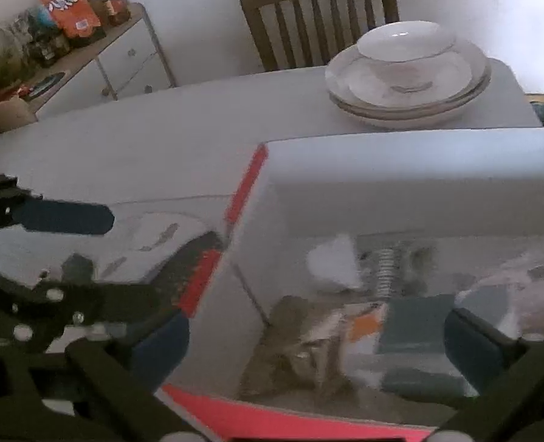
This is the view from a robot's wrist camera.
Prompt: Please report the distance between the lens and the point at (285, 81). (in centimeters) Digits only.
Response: 67.2

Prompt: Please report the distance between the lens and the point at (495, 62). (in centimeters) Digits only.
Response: 55.7

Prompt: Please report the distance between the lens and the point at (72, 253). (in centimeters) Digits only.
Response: 52.5

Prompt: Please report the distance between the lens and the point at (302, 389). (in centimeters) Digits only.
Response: 29.5

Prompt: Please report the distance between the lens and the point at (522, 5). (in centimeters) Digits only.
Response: 103.6

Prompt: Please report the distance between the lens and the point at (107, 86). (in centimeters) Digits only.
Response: 120.2

